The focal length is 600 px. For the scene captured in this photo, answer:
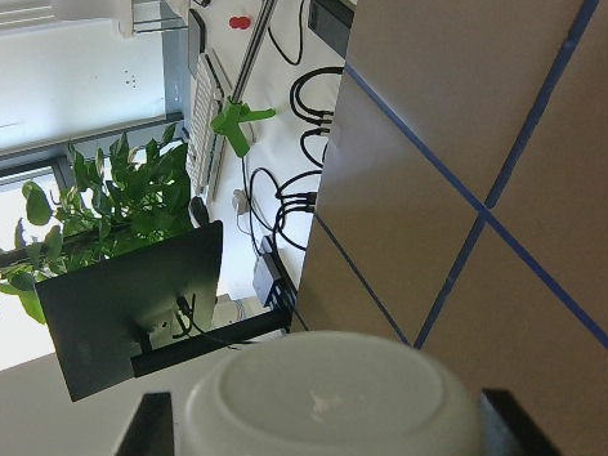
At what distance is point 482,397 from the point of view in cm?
15.0

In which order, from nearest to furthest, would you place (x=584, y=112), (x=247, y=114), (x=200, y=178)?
(x=584, y=112) → (x=247, y=114) → (x=200, y=178)

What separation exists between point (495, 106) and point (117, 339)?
85.4 cm

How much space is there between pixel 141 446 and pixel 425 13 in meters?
0.479

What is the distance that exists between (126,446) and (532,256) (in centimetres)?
43.5

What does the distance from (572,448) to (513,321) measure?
11.4 centimetres

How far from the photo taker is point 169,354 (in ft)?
3.773

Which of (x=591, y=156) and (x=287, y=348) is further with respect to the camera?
(x=591, y=156)

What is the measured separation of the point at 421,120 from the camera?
56.8cm

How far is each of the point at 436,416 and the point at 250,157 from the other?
108.5cm

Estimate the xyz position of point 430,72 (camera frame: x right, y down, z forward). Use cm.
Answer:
(11.4, -13.9, 53.6)

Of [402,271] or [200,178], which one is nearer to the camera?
[402,271]

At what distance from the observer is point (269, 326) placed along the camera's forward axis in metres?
1.197

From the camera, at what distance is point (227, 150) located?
1314mm

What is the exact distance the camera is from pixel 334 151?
0.735 meters

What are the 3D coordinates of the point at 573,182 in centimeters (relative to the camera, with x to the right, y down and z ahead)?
(19.4, -3.3, 43.8)

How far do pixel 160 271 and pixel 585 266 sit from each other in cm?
72.8

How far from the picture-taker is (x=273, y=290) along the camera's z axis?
47.64 inches

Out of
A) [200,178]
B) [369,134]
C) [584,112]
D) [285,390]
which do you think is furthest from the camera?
[200,178]

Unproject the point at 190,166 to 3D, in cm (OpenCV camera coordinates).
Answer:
(-30.0, -16.1, 156.1)

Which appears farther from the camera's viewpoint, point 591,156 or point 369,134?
point 369,134

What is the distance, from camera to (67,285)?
92.5 centimetres

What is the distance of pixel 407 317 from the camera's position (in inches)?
27.57
